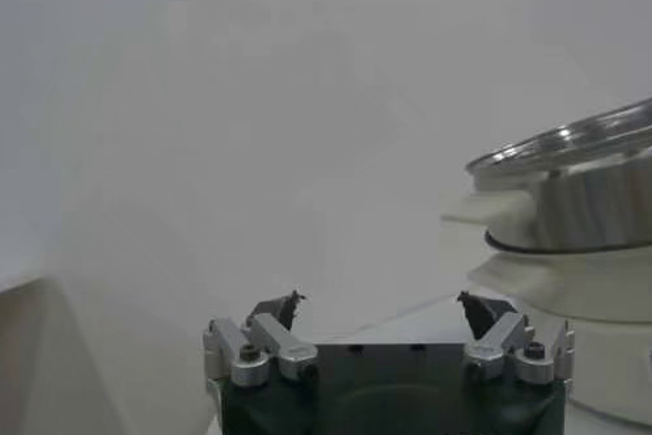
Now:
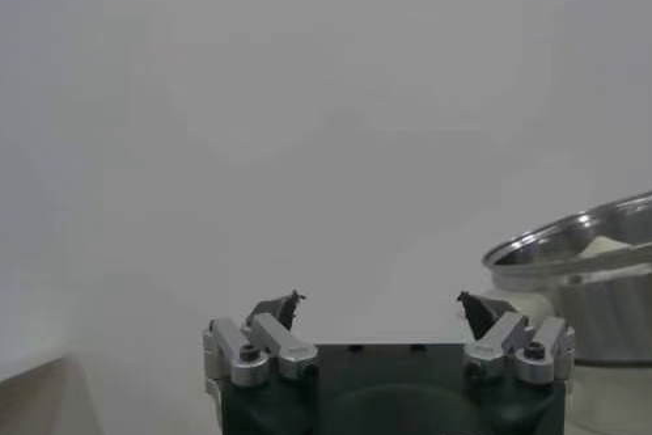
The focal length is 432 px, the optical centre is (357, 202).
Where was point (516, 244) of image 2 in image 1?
[498, 155]
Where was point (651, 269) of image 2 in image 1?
[625, 158]
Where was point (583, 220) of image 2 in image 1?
[564, 134]
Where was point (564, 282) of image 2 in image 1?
[544, 177]
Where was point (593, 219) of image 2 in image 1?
[573, 133]
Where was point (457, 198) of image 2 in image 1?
[440, 118]
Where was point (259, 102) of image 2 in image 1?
[238, 17]
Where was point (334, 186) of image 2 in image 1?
[317, 106]
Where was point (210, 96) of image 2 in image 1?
[185, 9]
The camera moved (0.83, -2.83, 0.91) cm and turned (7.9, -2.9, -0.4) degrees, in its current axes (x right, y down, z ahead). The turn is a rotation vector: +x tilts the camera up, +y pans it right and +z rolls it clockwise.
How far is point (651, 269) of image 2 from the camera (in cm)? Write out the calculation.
Match in image 1: (625, 158)
Lens distortion: small
Without the rotation = (625, 158) rotated by (-7.9, 2.9, 0.4) degrees = (655, 219)
Disparity in y = 219 - 269 = -50 px
Pixels from centre = 219 - 202 = 17 px
Depth = (focal length × move down - pixels from centre × move ahead) / disparity = (432 × (-2.83) - 17 × 0.91) / (-50) = (-1222.56 - 15.47) / (-50) = -1238.03 / (-50) = 24.8 cm
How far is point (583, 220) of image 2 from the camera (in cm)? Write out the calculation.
Match in image 1: (564, 134)
Lens distortion: small
Without the rotation = (564, 134) rotated by (-7.9, 2.9, 0.4) degrees = (589, 195)
Disparity in y = 195 - 220 = -25 px
Pixels from centre = 195 - 202 = -7 px
Depth = (focal length × move down - pixels from centre × move ahead) / disparity = (432 × (-2.83) - (-7) × 0.91) / (-25) = (-1222.56 - (-6.37)) / (-25) = -1216.19 / (-25) = 48.6 cm
